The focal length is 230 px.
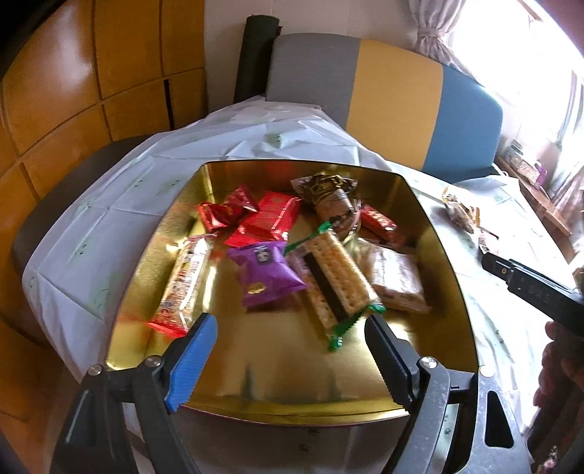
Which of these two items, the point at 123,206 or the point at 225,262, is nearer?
the point at 225,262

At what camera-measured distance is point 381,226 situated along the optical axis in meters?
0.247

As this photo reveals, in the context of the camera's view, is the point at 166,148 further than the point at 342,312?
Yes

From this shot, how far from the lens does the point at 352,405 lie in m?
0.142

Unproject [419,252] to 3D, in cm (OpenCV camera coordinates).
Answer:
(14.9, -0.3, 22.5)

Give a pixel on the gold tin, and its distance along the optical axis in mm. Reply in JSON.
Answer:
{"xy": [433, 258], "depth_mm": 199}

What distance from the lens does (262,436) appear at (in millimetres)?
125

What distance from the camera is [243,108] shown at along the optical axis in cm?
66.9

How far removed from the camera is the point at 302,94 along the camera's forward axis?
0.777m

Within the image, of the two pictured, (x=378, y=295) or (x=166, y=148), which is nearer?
(x=378, y=295)

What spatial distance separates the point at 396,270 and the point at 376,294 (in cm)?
3.5

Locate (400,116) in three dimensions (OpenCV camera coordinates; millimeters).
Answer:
(461, -575, 714)

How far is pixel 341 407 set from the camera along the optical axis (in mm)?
141

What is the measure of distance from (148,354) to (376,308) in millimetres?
199

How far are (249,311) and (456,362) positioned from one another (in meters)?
0.193

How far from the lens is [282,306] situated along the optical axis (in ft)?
0.659

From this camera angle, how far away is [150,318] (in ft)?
0.562

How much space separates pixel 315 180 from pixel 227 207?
4.63 inches
